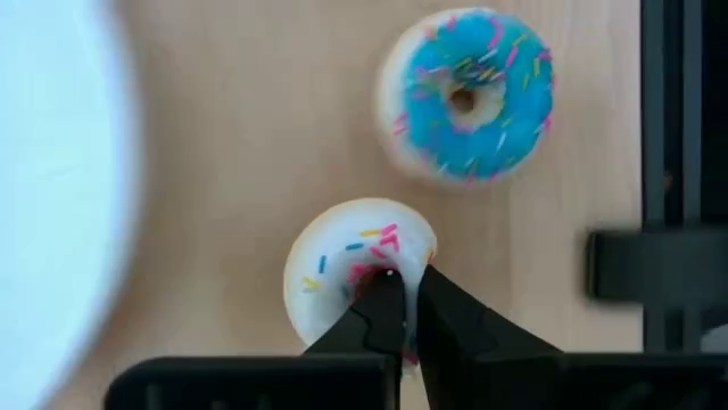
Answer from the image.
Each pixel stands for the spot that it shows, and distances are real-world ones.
Straight-line distance, the point at 414,349 to the point at 694,19: 13.6 centimetres.
The depth of the point at 488,29 is 9.5 centimetres.
The distance from the camera to the point at 168,329 is 12.2 centimetres.
By my estimate, the point at 694,19 is 11.8 centimetres from the camera.
How much farther the point at 601,19 is than the point at 414,349 from the camera: 2.4 centimetres.
